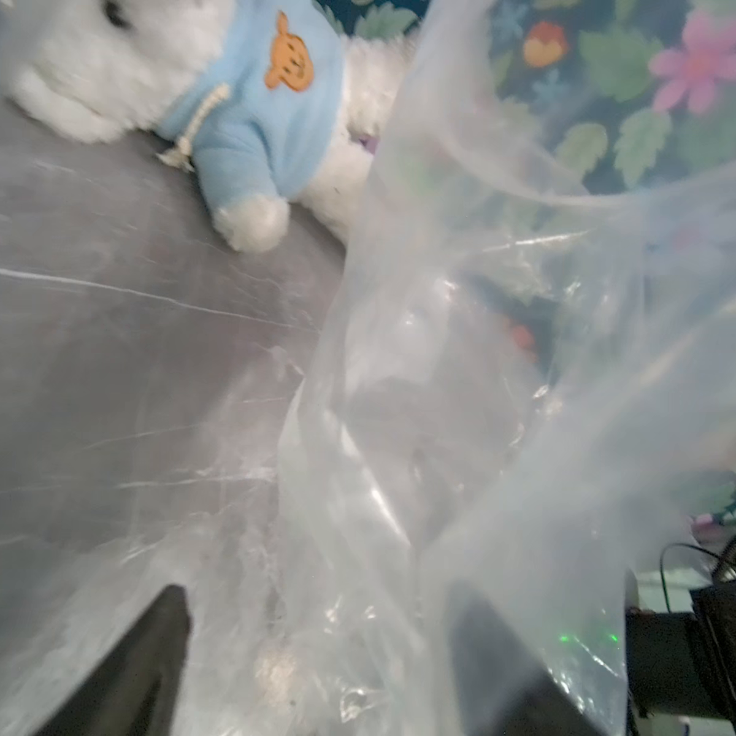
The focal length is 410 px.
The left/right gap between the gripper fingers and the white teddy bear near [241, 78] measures 5 cm left.
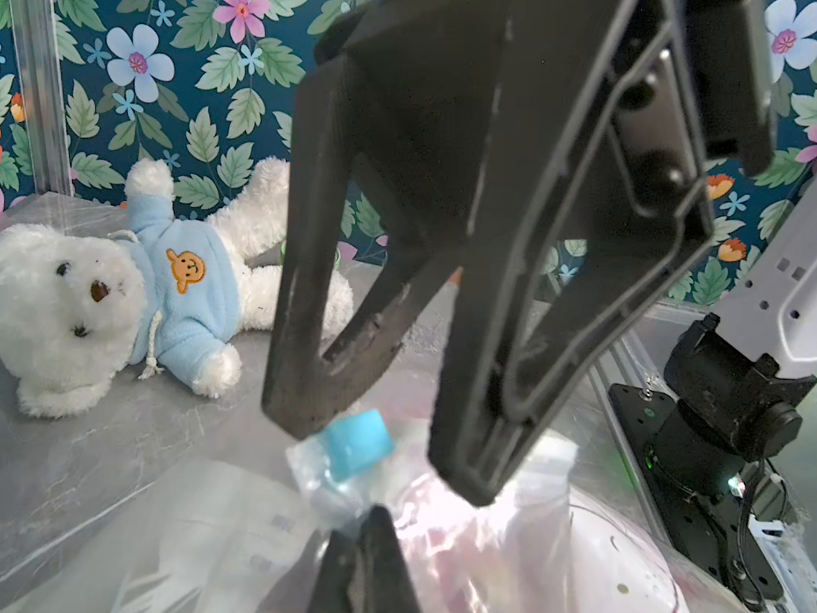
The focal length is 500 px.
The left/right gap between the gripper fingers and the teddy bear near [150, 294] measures 19 cm left.
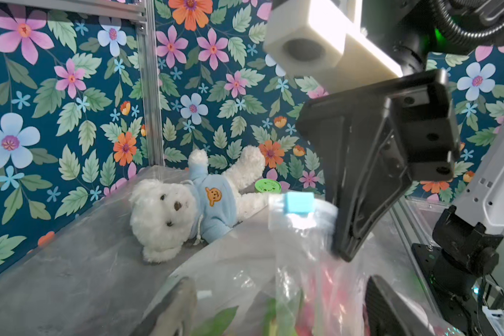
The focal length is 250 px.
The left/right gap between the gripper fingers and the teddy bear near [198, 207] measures 17 cm left.
